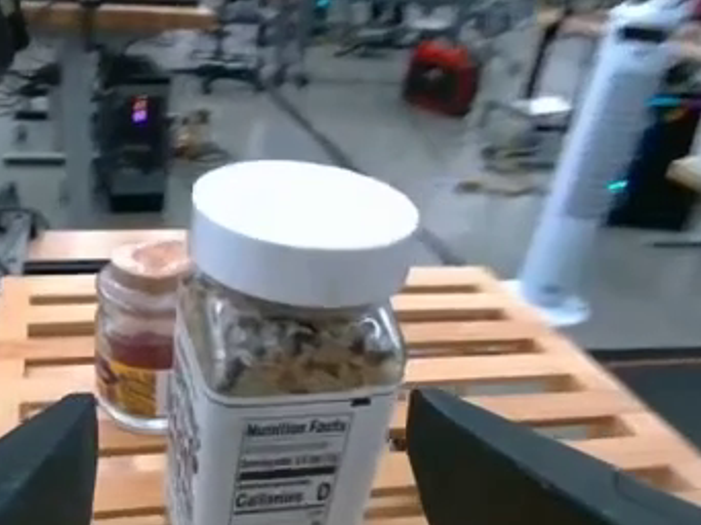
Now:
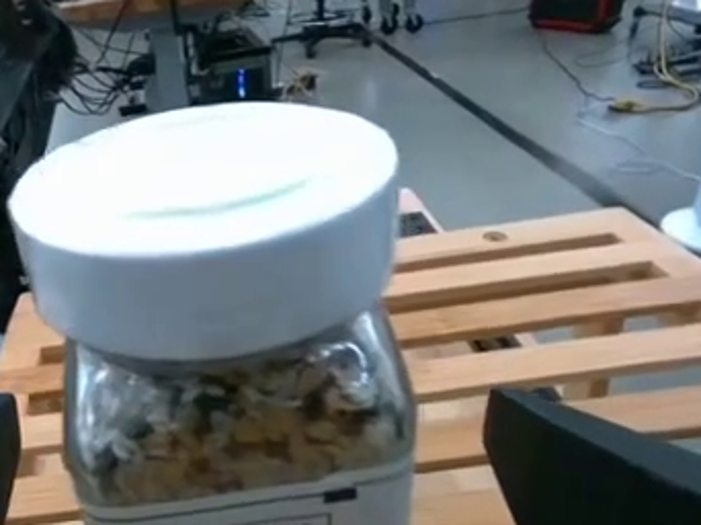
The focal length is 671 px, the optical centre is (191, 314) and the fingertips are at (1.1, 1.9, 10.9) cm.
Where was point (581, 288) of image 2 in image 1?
[451, 322]
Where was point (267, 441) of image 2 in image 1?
[328, 364]
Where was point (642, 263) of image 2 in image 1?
[495, 309]
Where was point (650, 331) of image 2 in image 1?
[496, 356]
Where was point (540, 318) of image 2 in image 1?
[422, 340]
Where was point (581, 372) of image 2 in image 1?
[451, 379]
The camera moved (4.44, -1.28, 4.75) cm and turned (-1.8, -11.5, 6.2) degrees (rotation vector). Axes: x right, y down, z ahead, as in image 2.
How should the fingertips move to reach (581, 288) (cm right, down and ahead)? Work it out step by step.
In image 1: (451, 322)
Lens distortion: small
Without the rotation = (451, 322) rotated by (1.8, 11.5, -6.2) degrees = (620, 262)
Shift in x = 620 - 581 = 39 px
Pixels from centre = 620 - 191 = 429 px
Depth = (focal length * move right - pixels from centre * move ahead) / shift = (671 * 4.44 - 429 * 4.75) / 39 = (2979.24 - 2037.75) / 39 = 941.49 / 39 = 24.1 cm
Right of the camera = (x - centre x) * depth / focal length = (581 - 191) * 24.1 / 671 = 14.0 cm
Down from the camera = (y - centre y) * depth / focal length = (288 - 314) * 24.1 / 671 = -0.9 cm
From the fingertips = (right, down, depth) - fingertips = (14.0, -0.9, 24.1) - (1.1, 1.9, 10.9) = (12.9, -2.8, 13.2) cm
Between the fingers? no
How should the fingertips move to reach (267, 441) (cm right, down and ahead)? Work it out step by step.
In image 1: (328, 364)
Lens distortion: small
Without the rotation = (328, 364) rotated by (1.8, 11.5, -6.2) degrees = (480, 322)
Shift in x = 480 - 267 = 213 px
Pixels from centre = 480 - 191 = 289 px
Depth = (focal length * move right - pixels from centre * move ahead) / shift = (671 * 4.44 - 289 * 4.75) / 213 = (2979.24 - 1372.75) / 213 = 1606.49 / 213 = 7.5 cm
Right of the camera = (x - centre x) * depth / focal length = (267 - 191) * 7.5 / 671 = 0.8 cm
Down from the camera = (y - centre y) * depth / focal length = (441 - 314) * 7.5 / 671 = 1.4 cm
From the fingertips = (right, down, depth) - fingertips = (0.8, 1.4, 7.5) - (1.1, 1.9, 10.9) = (-0.3, -0.5, -3.4) cm
Between the fingers? maybe
